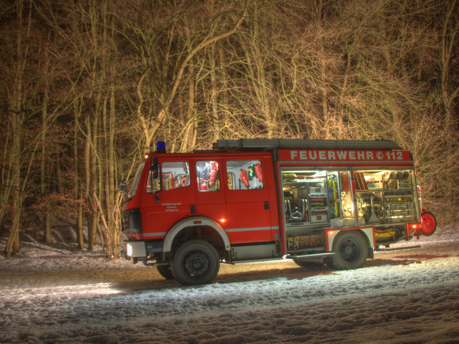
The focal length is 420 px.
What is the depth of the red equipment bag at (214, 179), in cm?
885.2
